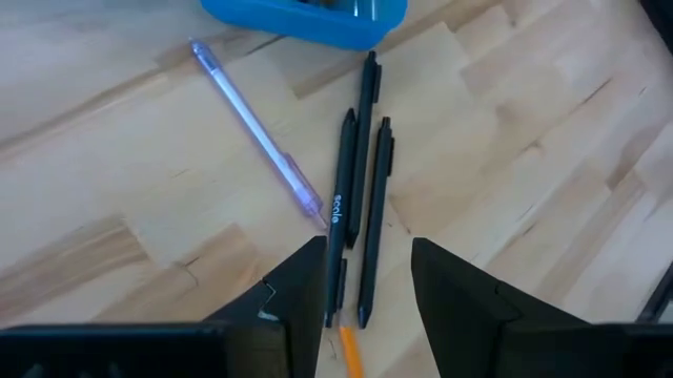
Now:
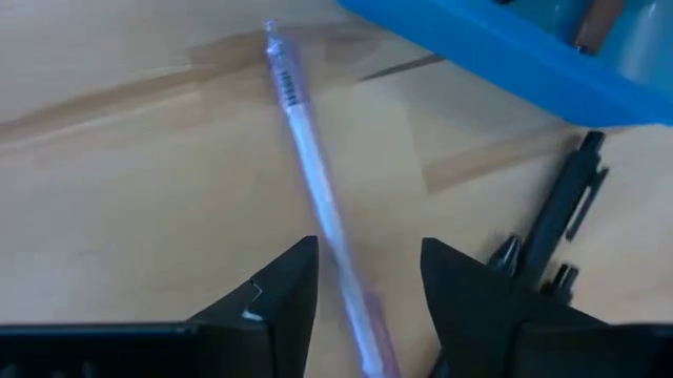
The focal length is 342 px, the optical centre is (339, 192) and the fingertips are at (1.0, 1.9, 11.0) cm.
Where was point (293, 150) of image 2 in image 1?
[222, 93]
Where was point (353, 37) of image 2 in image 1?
[234, 36]
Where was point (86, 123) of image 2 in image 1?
[111, 102]
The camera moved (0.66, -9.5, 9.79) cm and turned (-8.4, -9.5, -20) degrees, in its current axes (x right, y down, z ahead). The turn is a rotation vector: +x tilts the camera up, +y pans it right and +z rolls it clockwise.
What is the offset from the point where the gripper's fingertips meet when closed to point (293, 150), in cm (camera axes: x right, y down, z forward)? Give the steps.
Same point in image 1: (222, 93)
Lens distortion: small
Corrected for the turn = (222, 93) rotated by (8.4, 9.5, 20) degrees = (326, 15)
Disparity in y = 15 − 150 = -135 px
Pixels from centre = 15 − 192 = -177 px
Depth = (focal length × move down − pixels from centre × move ahead) / disparity = (342 × (-9.5) − (-177) × 9.79) / (-135) = (-3249 − (-1732.83)) / (-135) = -1516.17 / (-135) = 11.2 cm
Right of the camera = (x − centre x) × depth / focal length = (293 − 339) × 11.2 / 342 = -1.5 cm
Down from the camera = (y − centre y) × depth / focal length = (150 − 192) × 11.2 / 342 = -1.4 cm
From the fingertips = (right, down, depth) − fingertips = (-1.5, -1.4, 11.2) − (1.0, 1.9, 11.0) = (-2.5, -3.3, 0.2) cm
Would closing now pinch that exact spot? no
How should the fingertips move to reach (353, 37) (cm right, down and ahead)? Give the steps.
Same point in image 1: (234, 36)
Lens distortion: small
Corrected for the turn = (234, 36) rotated by (8.4, 9.5, 20) degrees = (358, -43)
Disparity in y = -43 − 37 = -80 px
Pixels from centre = -43 − 192 = -235 px
Depth = (focal length × move down − pixels from centre × move ahead) / disparity = (342 × (-9.5) − (-235) × 9.79) / (-80) = (-3249 − (-2300.65)) / (-80) = -948.35 / (-80) = 11.9 cm
Right of the camera = (x − centre x) × depth / focal length = (353 − 339) × 11.9 / 342 = 0.5 cm
Down from the camera = (y − centre y) × depth / focal length = (37 − 192) × 11.9 / 342 = -5.4 cm
From the fingertips = (right, down, depth) − fingertips = (0.5, -5.4, 11.9) − (1.0, 1.9, 11.0) = (-0.5, -7.3, 0.9) cm
Would closing now pinch that exact spot? no
